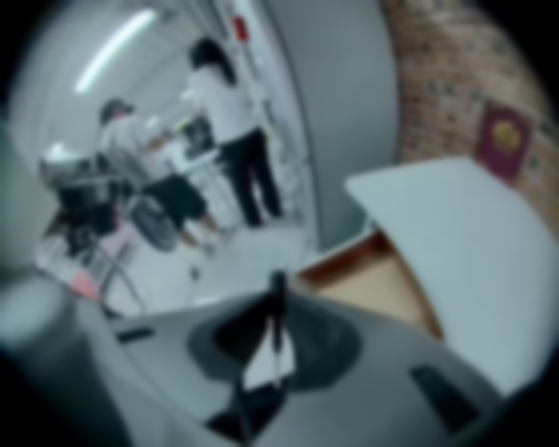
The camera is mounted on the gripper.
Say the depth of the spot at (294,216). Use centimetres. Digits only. 129.4
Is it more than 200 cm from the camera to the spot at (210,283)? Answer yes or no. No.
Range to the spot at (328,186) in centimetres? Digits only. 60.6
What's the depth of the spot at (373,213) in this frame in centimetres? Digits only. 17.3
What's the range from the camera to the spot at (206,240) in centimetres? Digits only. 144.2
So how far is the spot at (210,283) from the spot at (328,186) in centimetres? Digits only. 118.0
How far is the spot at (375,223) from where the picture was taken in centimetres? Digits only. 28.1
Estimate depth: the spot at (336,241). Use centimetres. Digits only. 92.2
